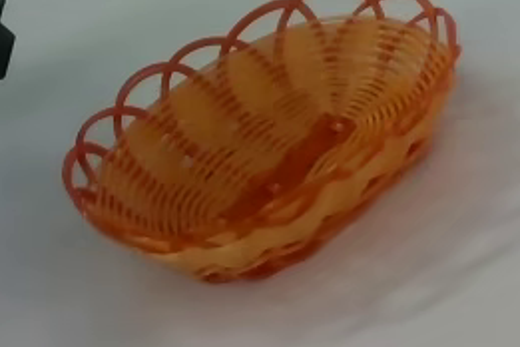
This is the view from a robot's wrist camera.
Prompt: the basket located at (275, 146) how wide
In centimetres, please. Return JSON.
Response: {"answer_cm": 16.1}

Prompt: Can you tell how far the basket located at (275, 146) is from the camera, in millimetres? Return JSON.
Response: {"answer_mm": 514}

